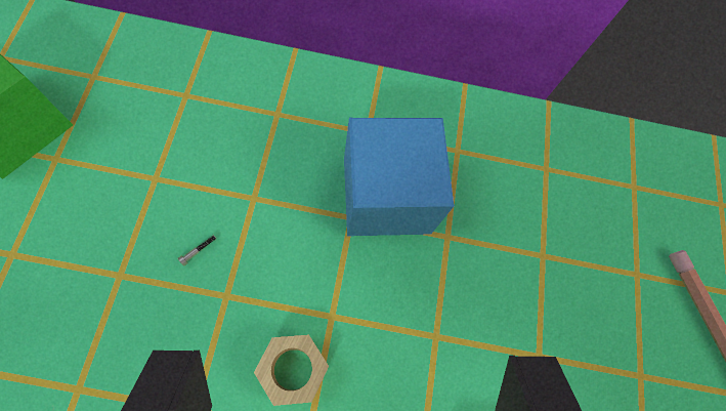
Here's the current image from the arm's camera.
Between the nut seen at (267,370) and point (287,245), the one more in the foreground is the nut seen at (267,370).
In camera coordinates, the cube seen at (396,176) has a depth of 18.1 cm.
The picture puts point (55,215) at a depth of 20.2 cm.
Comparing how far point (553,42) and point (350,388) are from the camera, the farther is point (553,42).
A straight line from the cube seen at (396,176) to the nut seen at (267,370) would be 9.3 cm long.
